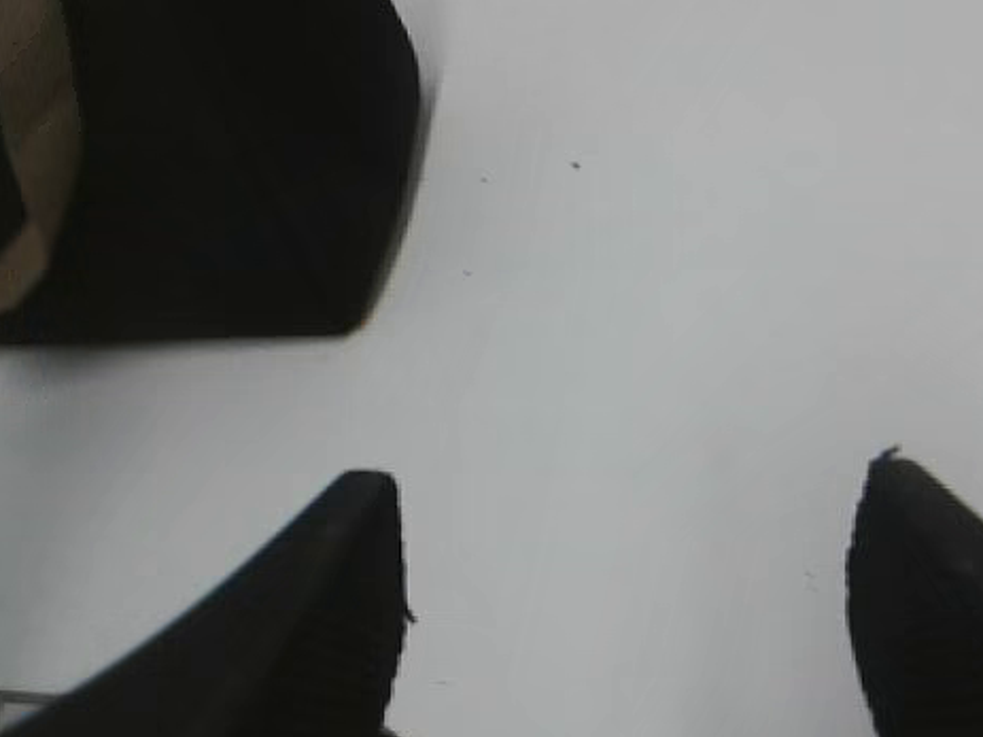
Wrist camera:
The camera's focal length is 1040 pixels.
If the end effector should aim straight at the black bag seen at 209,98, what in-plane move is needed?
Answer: Left 0.130 meters and up 0.002 meters.
